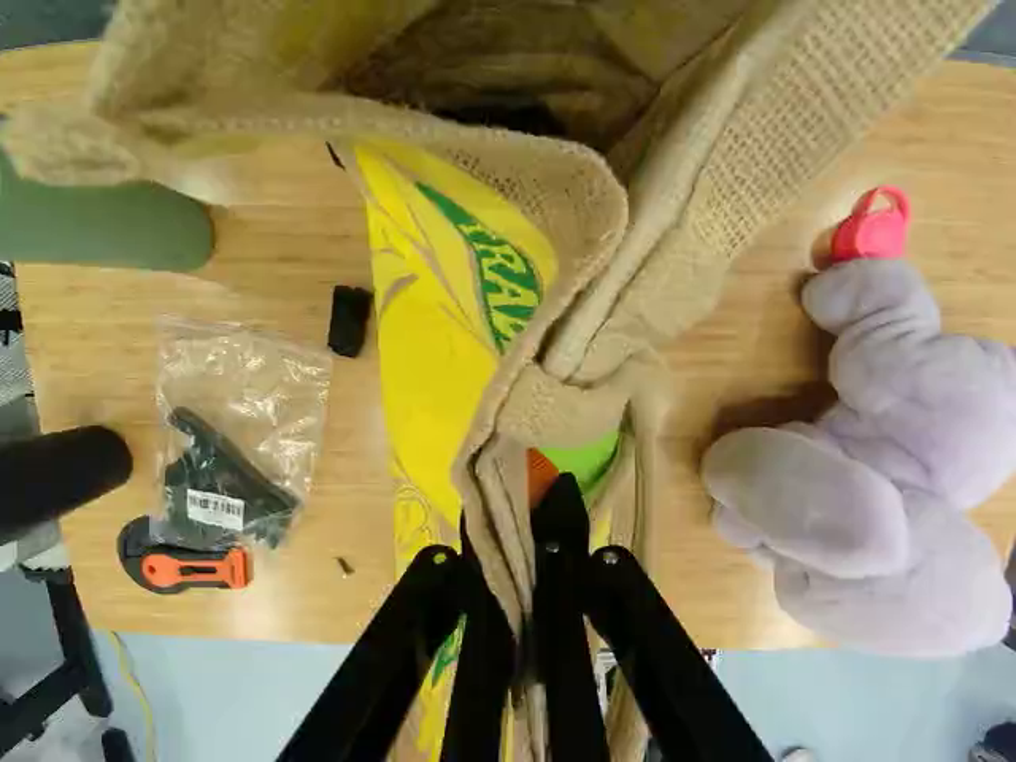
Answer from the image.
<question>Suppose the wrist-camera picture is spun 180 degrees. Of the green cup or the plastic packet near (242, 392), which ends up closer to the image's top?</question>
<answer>The plastic packet.</answer>
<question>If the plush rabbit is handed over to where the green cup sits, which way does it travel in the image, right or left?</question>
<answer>Left.</answer>
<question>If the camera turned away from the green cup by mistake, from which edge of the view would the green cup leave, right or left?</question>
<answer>Left.</answer>
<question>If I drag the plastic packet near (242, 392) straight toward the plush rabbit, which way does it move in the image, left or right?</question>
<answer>Right.</answer>
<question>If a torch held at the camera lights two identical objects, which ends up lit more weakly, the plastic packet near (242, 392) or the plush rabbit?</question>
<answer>The plastic packet.</answer>
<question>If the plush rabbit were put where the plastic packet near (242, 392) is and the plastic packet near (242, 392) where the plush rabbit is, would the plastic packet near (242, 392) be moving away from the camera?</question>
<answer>No.</answer>
